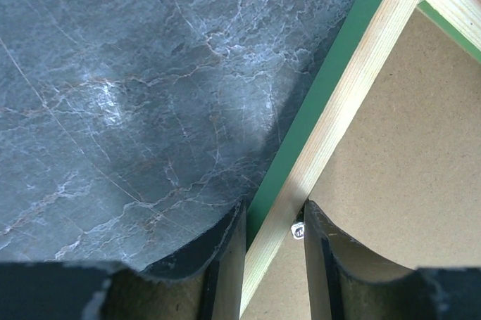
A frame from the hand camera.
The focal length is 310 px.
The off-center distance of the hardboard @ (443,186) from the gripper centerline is 10.1 centimeters right.
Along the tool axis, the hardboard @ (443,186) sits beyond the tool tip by 2.7 centimeters.
